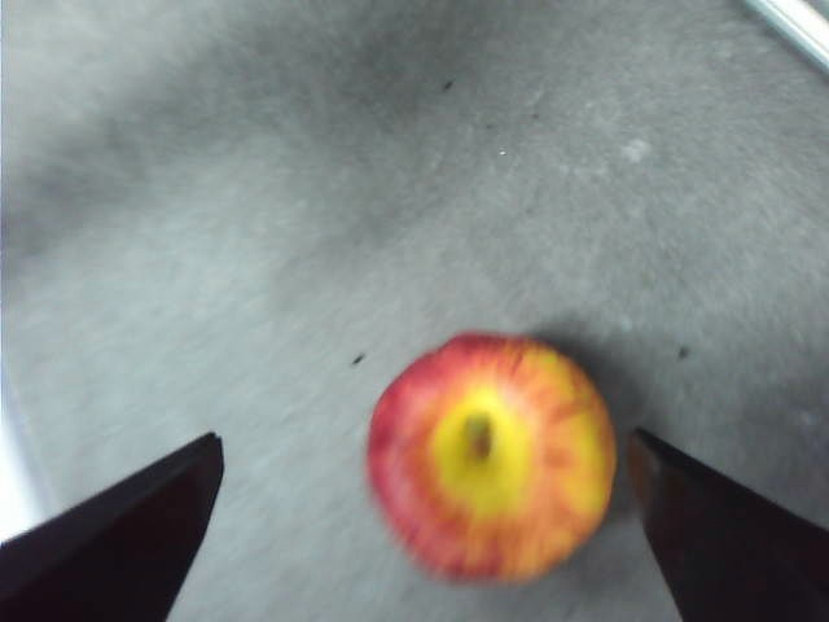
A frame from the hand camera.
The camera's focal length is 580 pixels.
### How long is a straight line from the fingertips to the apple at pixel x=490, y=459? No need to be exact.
4cm

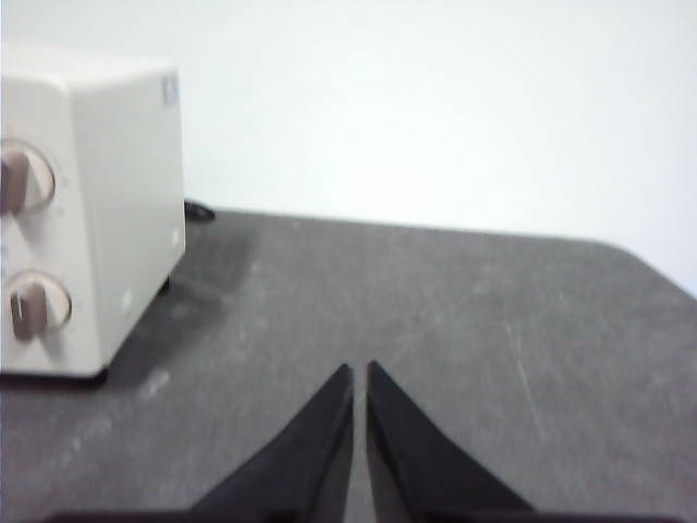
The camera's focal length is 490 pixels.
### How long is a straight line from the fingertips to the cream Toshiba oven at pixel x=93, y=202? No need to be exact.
23cm

